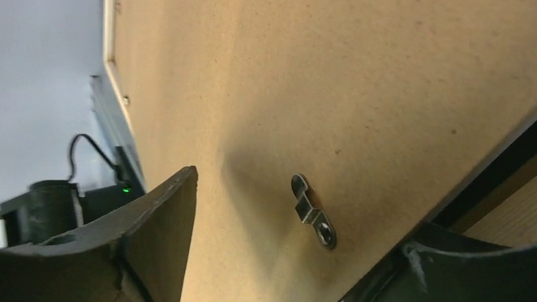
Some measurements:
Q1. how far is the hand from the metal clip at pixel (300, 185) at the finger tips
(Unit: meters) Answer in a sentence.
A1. The gap from the gripper tips to the metal clip is around 0.030 m.

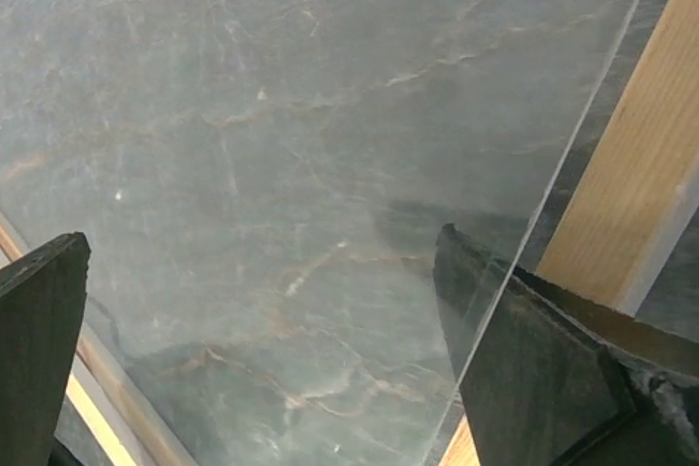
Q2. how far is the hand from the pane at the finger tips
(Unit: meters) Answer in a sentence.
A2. The gap from the gripper tips to the pane is around 0.081 m.

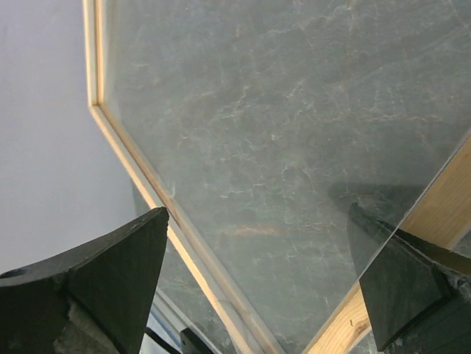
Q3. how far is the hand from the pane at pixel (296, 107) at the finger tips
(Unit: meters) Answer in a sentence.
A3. The gap from the gripper tips to the pane at pixel (296, 107) is around 0.068 m.

